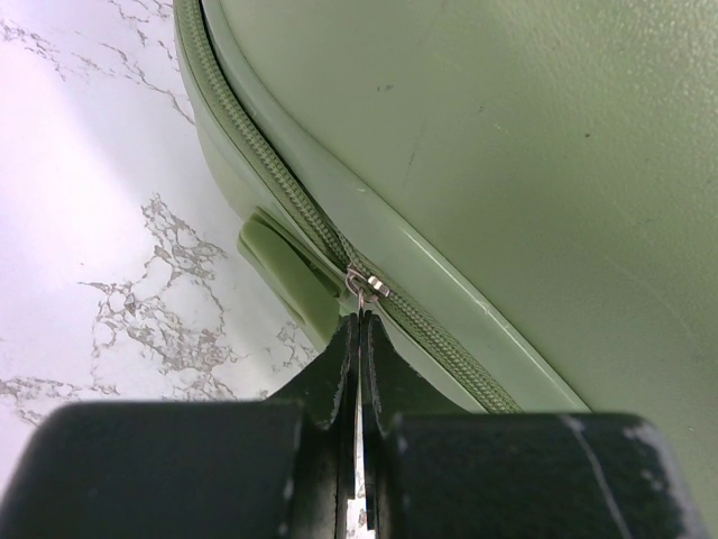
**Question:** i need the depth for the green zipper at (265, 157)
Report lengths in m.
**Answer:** around 0.133m

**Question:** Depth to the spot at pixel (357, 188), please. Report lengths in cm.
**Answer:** around 12.7cm

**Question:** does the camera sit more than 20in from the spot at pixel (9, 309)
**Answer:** no

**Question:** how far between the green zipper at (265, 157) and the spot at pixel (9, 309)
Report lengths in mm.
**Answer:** around 156mm

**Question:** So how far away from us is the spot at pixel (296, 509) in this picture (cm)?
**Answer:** around 3.5cm

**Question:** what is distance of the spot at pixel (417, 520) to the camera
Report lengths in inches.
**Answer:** around 1.2in

